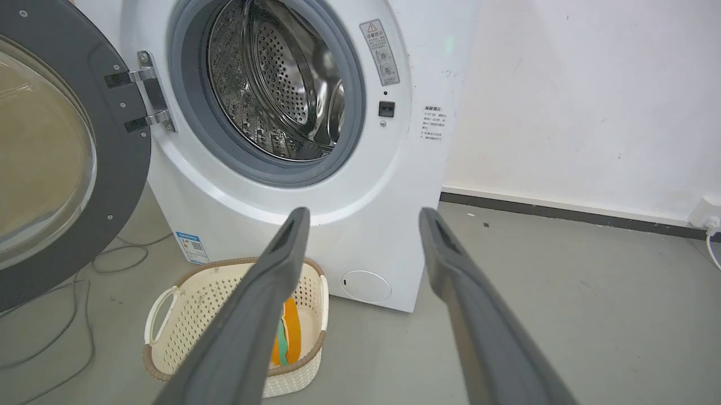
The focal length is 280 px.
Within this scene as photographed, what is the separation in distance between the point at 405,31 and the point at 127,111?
45.1 cm

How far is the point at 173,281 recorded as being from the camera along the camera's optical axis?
728 mm

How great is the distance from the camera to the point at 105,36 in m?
0.387

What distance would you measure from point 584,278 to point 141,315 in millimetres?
1154

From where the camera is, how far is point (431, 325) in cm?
63.3

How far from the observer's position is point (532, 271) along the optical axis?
2.512ft

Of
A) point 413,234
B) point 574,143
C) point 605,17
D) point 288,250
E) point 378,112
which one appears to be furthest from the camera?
point 574,143

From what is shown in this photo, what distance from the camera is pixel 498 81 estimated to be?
76.7 centimetres

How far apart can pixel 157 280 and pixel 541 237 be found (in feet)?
3.762

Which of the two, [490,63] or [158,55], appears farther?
[490,63]

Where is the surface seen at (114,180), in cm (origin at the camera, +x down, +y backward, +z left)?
(-3.3, -44.5, 40.4)

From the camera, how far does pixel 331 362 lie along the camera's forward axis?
0.565 metres

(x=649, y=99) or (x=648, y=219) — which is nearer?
(x=649, y=99)

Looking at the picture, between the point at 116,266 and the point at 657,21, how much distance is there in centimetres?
154.9

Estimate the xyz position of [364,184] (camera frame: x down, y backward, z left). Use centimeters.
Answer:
(-2.7, -47.9, -1.0)

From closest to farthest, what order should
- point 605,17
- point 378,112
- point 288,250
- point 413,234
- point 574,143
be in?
point 288,250 < point 378,112 < point 413,234 < point 605,17 < point 574,143

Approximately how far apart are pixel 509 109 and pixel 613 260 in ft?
1.803

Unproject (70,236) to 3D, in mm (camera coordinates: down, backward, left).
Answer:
(56, -408, 446)

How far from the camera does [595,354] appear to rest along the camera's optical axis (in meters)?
0.572

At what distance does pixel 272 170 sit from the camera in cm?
54.1

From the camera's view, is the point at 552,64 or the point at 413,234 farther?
the point at 552,64

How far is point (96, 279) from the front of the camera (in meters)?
0.730

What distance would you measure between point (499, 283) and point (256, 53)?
918mm
